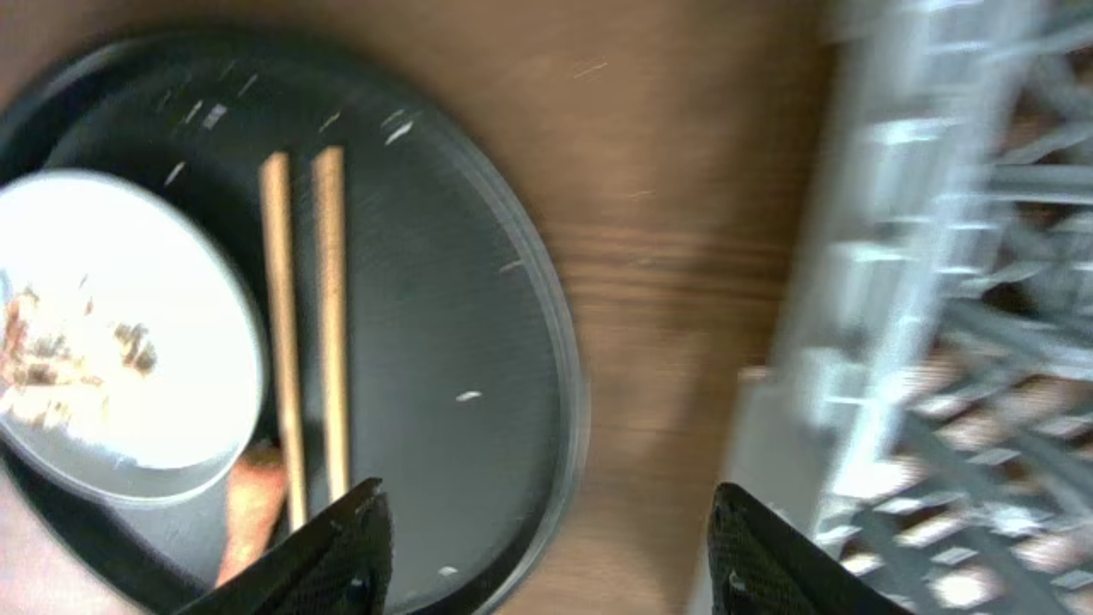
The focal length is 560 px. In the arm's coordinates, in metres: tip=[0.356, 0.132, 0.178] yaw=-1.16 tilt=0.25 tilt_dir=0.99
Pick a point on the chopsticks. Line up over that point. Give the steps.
Chopsticks: pixel (333, 325)
Where the gripper would land: (597, 295)
Error right in the image ≈ -0.140 m
Error up in the image ≈ -0.020 m
Image right, in the arm's axes = (cos(yaw), sin(yaw)) = (cos(-1.16), sin(-1.16)) = (0.399, -0.917)
Image up, in the arm's axes = (-sin(yaw), cos(yaw)) = (0.917, 0.399)
Move = error right × image right + error up × image up = -0.140 × (0.399, -0.917) + (-0.020) × (0.917, 0.399) = (-0.074, 0.120) m
New position = tip + move = (0.356, 0.132) + (-0.074, 0.120) = (0.282, 0.252) m
Length of the move = √((-0.074)² + 0.120²) = 0.141 m
Lined up before the move (within 0.02 m)? 0.141 ≥ 0.02, so no
